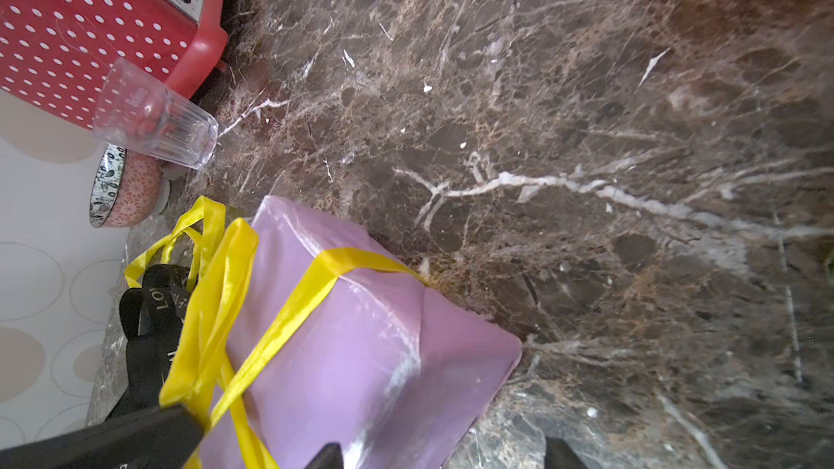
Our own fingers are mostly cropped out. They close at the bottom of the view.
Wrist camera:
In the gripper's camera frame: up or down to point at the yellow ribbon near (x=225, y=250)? up
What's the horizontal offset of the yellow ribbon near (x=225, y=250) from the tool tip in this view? left by 0.099 m
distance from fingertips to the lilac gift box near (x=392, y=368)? 0.030 m
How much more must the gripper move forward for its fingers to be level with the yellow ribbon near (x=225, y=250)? 0.071 m
